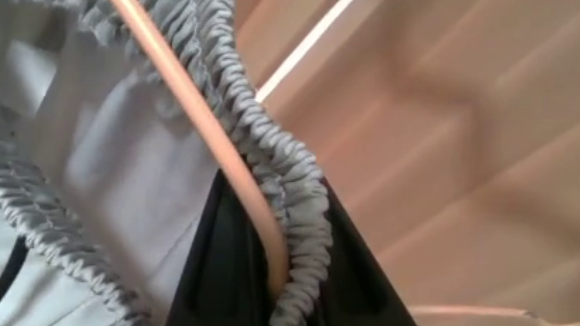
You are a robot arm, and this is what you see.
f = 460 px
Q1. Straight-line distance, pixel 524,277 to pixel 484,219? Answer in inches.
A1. 3.1 in

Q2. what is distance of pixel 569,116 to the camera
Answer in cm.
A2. 43.2 cm

